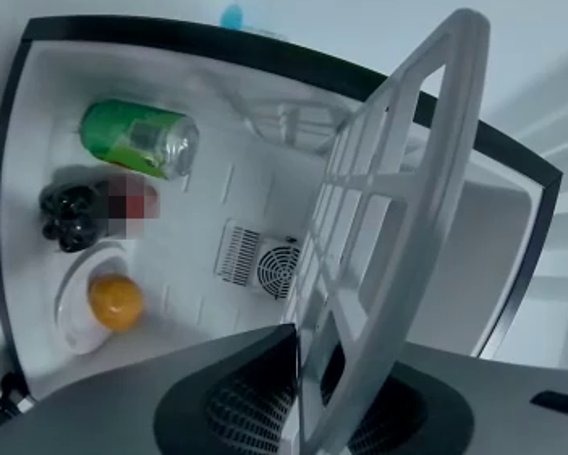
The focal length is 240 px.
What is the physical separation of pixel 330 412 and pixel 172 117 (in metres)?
0.23

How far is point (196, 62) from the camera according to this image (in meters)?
0.11

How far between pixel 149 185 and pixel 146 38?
235mm

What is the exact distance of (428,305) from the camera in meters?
0.23

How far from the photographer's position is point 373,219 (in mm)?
90

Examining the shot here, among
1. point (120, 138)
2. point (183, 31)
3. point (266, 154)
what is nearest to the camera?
point (183, 31)

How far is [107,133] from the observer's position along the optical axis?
7.50 inches

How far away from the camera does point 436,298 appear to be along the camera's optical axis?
8.51 inches

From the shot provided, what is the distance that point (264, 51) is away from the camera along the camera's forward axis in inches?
4.23

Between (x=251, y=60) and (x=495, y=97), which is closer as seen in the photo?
(x=251, y=60)

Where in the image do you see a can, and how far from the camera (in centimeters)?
[138, 135], 18.8 centimeters

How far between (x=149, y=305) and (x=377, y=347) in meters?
0.42

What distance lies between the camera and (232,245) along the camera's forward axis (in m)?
0.35

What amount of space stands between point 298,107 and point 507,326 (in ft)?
0.77

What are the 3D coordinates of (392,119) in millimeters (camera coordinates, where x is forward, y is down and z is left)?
(79, -40, -40)

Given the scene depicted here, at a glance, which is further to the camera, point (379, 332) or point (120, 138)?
point (120, 138)

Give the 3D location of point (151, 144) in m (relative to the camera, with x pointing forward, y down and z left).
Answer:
(0.190, -0.068, 0.114)

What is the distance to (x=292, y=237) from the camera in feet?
1.14
